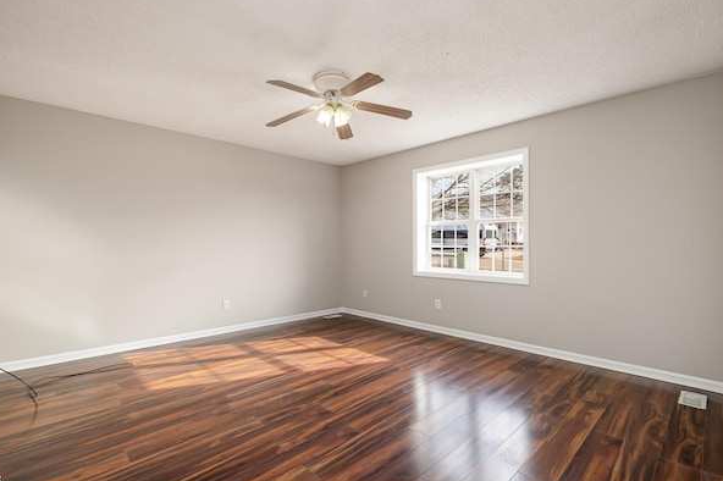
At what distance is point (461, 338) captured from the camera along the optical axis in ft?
14.6

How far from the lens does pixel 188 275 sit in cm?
437

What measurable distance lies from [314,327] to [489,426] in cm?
307

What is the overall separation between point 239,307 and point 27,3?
3672 mm

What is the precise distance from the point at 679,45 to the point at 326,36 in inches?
96.0

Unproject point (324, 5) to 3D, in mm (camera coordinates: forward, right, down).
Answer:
(2045, -219, -1361)

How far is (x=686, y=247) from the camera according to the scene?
9.91 feet

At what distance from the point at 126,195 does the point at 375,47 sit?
10.6 ft

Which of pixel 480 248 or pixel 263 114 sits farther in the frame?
pixel 480 248

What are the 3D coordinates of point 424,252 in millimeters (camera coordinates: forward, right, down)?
(5140, 908, 172)

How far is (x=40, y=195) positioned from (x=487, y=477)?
4.47 meters

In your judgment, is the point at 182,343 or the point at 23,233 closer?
the point at 23,233

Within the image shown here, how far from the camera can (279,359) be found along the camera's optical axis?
363 cm

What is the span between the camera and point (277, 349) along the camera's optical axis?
13.0ft

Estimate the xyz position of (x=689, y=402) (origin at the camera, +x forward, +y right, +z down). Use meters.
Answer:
(2.67, 2.44, 1.21)

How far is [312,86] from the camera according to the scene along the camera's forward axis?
3035mm

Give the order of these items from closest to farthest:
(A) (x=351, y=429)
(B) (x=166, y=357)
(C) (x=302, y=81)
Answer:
(A) (x=351, y=429) → (C) (x=302, y=81) → (B) (x=166, y=357)

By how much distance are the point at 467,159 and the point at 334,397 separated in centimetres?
323

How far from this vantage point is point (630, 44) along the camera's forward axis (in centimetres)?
249

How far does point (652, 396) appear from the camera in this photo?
9.16 feet

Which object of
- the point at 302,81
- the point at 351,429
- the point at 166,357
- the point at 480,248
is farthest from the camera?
the point at 480,248

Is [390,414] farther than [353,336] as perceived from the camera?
No

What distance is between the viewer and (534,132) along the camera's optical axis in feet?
12.8
